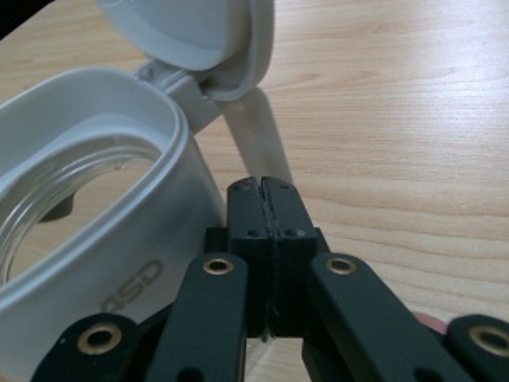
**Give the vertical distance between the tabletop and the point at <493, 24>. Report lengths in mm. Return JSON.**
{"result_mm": 0}

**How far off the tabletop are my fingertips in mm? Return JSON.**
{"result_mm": 60}

